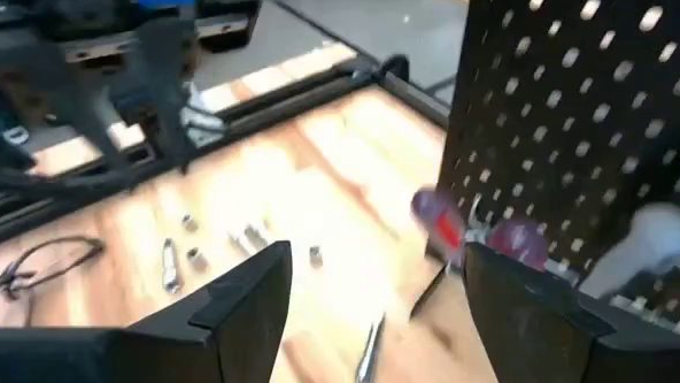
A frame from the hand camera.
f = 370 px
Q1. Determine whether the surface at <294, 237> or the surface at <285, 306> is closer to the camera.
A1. the surface at <285, 306>

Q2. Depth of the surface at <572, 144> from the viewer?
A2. 224 mm

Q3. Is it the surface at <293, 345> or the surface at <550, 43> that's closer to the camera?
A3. the surface at <550, 43>

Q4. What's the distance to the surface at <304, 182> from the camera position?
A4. 521 mm

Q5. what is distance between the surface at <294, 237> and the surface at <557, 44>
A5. 339 mm

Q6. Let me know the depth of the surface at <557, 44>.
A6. 198 mm

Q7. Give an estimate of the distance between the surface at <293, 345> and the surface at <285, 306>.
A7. 296 mm

